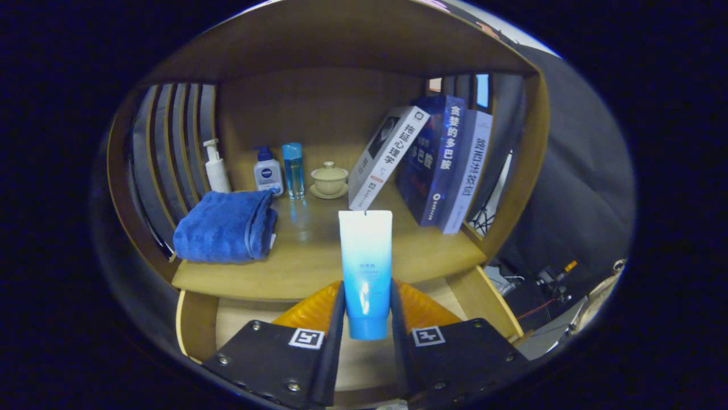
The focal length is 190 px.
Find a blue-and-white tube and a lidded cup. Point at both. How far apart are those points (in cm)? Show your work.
Blue-and-white tube: at (365, 267), depth ≈ 13.0 cm
Lidded cup: at (329, 179), depth ≈ 37.3 cm
Offset across the image ≈ 14.7 cm
Depth offset = 37.3 − 13.0 = 24.3 cm
Distance = √(offset across the image² + depth offset²) = √(14.7² + 24.3²) = 28.4 cm
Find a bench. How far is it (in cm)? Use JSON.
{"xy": [318, 251], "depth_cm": 27.1}
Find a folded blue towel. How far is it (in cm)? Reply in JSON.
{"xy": [226, 226], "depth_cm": 21.3}
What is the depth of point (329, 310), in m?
0.097
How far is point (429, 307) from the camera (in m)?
0.095
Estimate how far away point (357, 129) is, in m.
0.428
